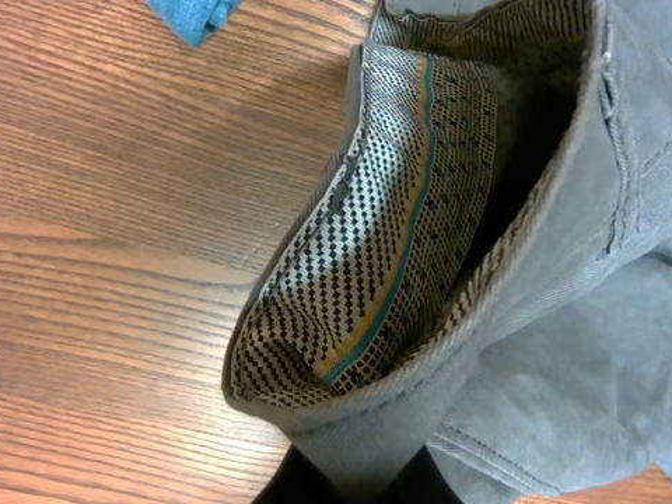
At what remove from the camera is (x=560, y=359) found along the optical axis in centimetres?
29.8

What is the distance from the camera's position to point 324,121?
24.3 centimetres

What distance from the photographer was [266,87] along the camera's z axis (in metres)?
0.239

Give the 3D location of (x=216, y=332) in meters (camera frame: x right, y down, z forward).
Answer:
(-0.073, 0.050, 0.285)

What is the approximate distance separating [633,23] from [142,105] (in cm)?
25.8

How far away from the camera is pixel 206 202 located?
25.9 cm

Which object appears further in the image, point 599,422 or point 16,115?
point 599,422

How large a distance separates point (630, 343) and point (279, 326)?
0.976 ft

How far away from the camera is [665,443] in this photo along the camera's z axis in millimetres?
308

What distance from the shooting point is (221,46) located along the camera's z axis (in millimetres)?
233

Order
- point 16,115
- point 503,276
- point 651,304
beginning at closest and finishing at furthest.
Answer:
point 503,276 < point 16,115 < point 651,304

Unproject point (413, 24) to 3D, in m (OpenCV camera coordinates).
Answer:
(0.038, -0.111, 0.219)

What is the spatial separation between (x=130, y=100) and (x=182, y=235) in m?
0.076

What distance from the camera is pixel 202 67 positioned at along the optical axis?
237 millimetres

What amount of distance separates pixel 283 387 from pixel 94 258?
0.220 metres

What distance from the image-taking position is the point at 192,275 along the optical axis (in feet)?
0.895

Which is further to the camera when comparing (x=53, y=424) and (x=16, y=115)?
(x=53, y=424)
